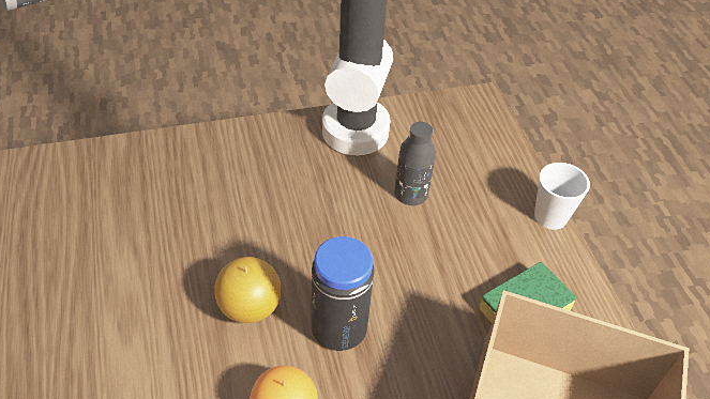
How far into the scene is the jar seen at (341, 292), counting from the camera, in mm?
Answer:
827
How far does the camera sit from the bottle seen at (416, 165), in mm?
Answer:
1019
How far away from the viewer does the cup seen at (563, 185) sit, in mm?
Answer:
1067
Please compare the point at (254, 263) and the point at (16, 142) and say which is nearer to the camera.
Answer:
point at (254, 263)
